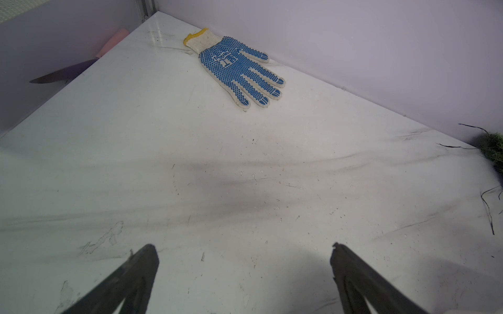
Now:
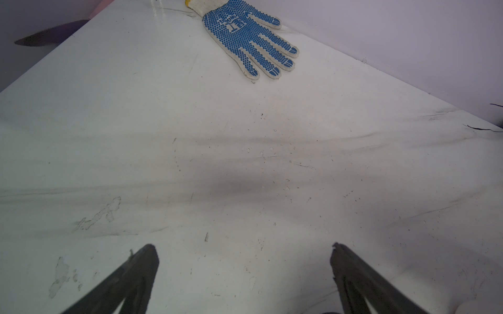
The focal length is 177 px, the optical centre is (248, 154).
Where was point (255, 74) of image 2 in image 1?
[246, 103]
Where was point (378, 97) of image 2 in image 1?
[358, 121]
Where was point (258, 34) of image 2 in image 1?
[249, 68]
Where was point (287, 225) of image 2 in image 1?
[278, 243]
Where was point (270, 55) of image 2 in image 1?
[260, 86]
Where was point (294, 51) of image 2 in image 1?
[281, 82]
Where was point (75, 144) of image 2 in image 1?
[82, 173]
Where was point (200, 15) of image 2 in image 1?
[197, 52]
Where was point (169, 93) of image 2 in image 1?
[169, 123]
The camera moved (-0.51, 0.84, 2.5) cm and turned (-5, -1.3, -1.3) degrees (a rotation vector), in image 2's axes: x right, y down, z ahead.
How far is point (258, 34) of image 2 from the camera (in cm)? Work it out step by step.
In image 1: (249, 68)
Lens distortion: small, but non-square pixels can throw off triangulation
Depth by eye: about 33.1 cm
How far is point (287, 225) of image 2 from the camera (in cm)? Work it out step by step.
In image 1: (278, 243)
Lens distortion: small, but non-square pixels can throw off triangulation
Depth by eye: about 21.8 cm
